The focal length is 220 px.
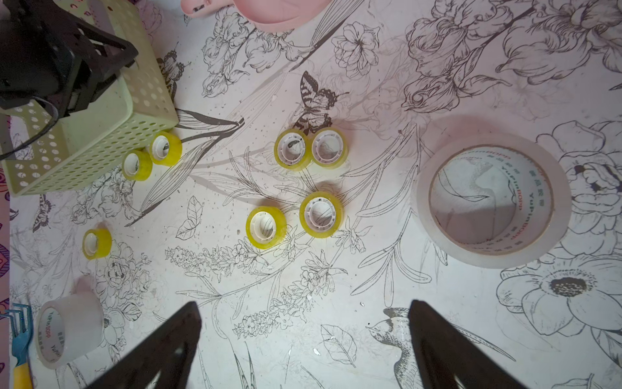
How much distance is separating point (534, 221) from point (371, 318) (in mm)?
163

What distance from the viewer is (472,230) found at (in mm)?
209

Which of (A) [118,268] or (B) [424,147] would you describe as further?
(A) [118,268]

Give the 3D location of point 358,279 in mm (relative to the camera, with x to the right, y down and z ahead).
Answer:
(59, 91, 240)

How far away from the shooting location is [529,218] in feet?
0.58

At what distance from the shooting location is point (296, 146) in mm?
276

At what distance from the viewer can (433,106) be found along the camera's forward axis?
8.91 inches

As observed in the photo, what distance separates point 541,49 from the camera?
0.20 m

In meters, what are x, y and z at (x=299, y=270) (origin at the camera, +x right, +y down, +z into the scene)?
(-0.007, 0.089, 0.264)

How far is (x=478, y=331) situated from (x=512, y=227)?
9.4 centimetres

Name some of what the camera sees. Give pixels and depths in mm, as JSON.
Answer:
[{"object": "wide colourless roll", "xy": [493, 198], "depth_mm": 205}, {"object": "cluster mid-table", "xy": [321, 214], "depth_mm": 259}, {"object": "box", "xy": [104, 144], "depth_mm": 304}]

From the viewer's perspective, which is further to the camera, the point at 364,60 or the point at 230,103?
the point at 230,103

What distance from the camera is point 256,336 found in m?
0.28

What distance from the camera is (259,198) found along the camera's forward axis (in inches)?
11.36

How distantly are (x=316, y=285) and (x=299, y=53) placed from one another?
27.0 cm

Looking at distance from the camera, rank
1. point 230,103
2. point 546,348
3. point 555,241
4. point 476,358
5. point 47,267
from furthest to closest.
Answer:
point 47,267
point 230,103
point 546,348
point 555,241
point 476,358

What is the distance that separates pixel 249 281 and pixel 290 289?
57 millimetres

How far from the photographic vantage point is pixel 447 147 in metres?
0.18
